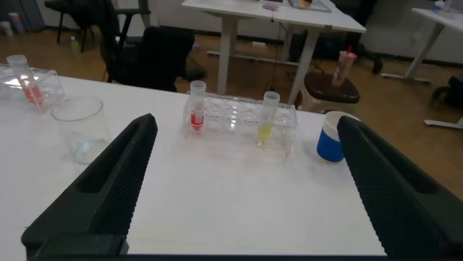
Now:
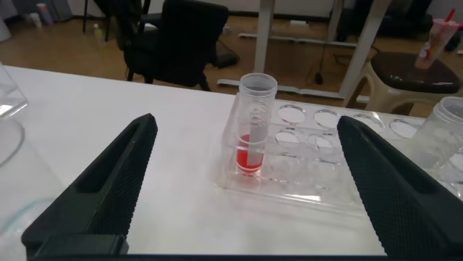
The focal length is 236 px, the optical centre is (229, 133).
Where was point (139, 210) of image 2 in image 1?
hidden
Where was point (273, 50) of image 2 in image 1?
[236, 67]
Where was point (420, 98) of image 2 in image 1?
[334, 106]
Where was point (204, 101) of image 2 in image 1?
[175, 98]
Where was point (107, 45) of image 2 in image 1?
[83, 56]
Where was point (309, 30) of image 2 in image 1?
[267, 50]
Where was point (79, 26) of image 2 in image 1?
[54, 36]
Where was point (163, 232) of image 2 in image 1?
[155, 154]
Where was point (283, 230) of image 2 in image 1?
[211, 153]
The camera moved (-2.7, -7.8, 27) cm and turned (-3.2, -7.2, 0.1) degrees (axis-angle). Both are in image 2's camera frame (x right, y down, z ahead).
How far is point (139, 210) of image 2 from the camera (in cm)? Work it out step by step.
In image 1: hidden, so can't triangulate
Depth ≈ 23.8 cm
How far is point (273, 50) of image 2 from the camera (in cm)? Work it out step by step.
In image 1: (236, 67)
Lens distortion: small
Without the rotation = (236, 67) rotated by (3.2, 7.2, -0.1) degrees = (266, 52)
Disparity in x = 266 - 273 = -7 px, too small to triangulate
Depth ≈ 217.3 cm
